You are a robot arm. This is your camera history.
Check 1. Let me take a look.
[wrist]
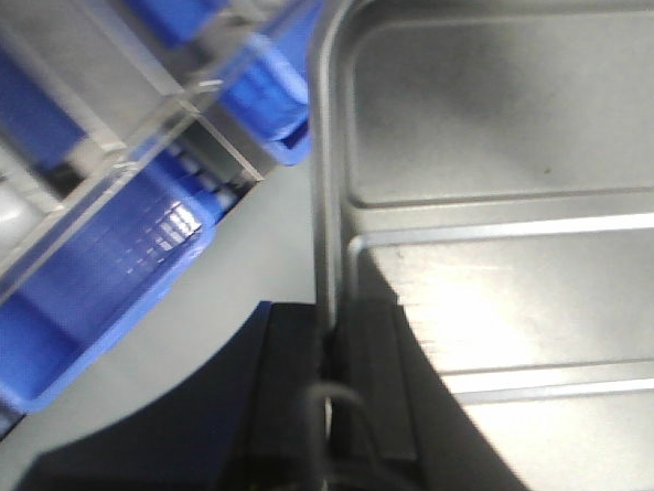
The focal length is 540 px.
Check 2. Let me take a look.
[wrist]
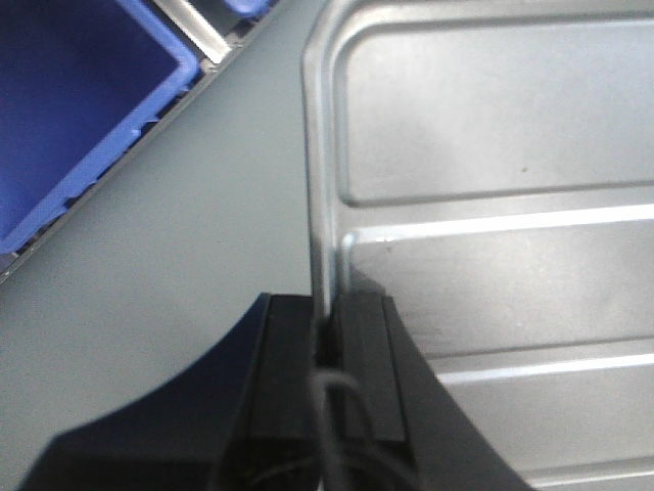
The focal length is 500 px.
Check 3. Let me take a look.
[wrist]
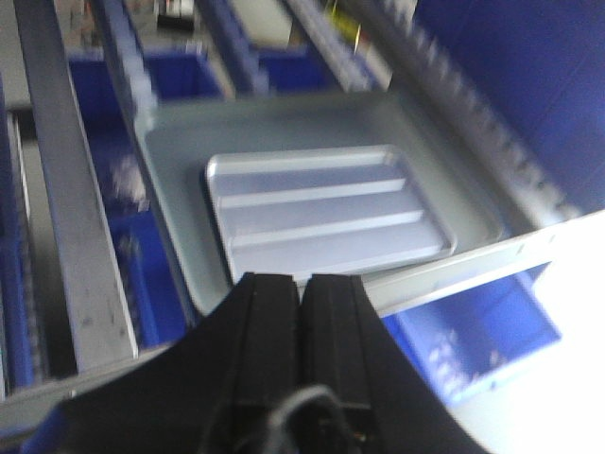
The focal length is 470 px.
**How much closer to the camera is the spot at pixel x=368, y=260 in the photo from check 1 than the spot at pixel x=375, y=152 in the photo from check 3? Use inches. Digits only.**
16

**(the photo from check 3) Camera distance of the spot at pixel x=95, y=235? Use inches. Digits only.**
15

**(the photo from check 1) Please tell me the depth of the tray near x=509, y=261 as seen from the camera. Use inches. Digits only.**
5

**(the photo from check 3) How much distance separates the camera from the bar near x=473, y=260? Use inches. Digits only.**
18

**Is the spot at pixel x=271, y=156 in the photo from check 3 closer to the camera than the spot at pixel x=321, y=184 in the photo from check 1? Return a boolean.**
False

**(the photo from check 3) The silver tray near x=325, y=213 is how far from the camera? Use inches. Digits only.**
18

